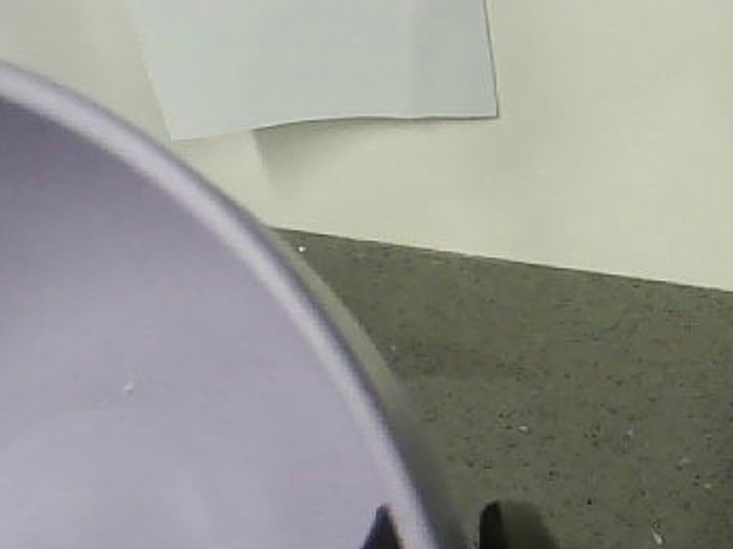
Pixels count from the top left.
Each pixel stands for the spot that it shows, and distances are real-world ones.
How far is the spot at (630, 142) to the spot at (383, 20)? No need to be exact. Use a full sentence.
As the crow flies, the spot at (630, 142) to the spot at (383, 20) is 0.17 metres.
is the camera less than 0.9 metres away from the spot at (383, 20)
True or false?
true
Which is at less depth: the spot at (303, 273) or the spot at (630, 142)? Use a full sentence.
Checking the spot at (303, 273) against the spot at (630, 142), the one with less depth is the spot at (303, 273).
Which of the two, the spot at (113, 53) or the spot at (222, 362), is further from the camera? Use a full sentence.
In this photo, of the spot at (113, 53) and the spot at (222, 362), the more distant one is the spot at (113, 53).
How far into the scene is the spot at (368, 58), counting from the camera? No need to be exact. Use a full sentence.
Looking through the camera, the spot at (368, 58) is about 0.66 metres away.
